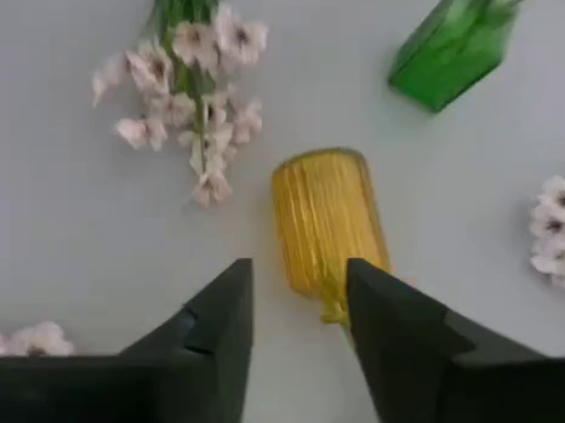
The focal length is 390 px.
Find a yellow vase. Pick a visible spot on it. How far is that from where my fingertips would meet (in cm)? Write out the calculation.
Where the fingertips would meet: at (302, 273), depth ~ 10.9 cm
Yellow vase: at (330, 233), depth ~ 21.2 cm
Forward = object depth - fingertip depth = 21.2 - 10.9 = 10.3 cm
Right of the fingertips ~ 2.5 cm
Down from the fingertips ~ -0.4 cm
Distance = sqrt(forward**2 + right**2 + down**2) = sqrt(10.3**2 + 2.5**2 + (-0.4)**2) = 10.6 cm
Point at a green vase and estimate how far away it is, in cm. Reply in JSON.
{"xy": [451, 52], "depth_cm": 27.1}
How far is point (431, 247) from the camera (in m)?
0.287
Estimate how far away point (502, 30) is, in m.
0.262
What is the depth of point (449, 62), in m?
0.278
